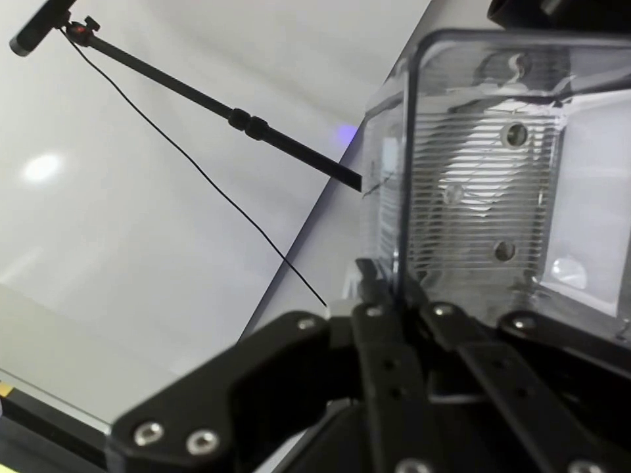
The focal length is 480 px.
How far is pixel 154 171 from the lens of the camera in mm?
1053

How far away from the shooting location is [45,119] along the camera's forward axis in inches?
40.40

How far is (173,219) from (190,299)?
0.200 meters

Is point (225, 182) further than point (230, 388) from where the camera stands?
Yes

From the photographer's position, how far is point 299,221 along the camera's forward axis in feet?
3.488

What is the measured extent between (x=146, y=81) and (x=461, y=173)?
3.105 ft

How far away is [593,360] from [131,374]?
1.257m

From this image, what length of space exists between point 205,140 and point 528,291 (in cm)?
90.7

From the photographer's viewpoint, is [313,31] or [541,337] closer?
[541,337]

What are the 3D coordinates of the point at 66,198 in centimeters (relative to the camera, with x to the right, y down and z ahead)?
(-56.5, -8.6, 107.3)

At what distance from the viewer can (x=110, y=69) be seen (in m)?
0.999

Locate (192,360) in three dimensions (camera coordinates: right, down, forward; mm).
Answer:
(-308, 312, 1200)

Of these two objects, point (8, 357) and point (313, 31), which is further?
point (8, 357)

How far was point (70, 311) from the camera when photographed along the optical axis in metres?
1.148

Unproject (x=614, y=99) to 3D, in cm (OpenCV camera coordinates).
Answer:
(11.6, -5.3, 19.3)

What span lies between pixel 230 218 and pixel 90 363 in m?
0.529

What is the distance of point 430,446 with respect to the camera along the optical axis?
2.87 inches

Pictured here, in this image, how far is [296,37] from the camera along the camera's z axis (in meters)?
0.983

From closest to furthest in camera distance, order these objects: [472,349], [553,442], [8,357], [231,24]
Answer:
[553,442], [472,349], [231,24], [8,357]

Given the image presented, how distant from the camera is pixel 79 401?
1221 mm

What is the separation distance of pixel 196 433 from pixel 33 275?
1.230m

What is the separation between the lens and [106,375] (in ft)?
3.931

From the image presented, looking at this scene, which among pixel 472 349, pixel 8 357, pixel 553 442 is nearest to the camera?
pixel 553 442
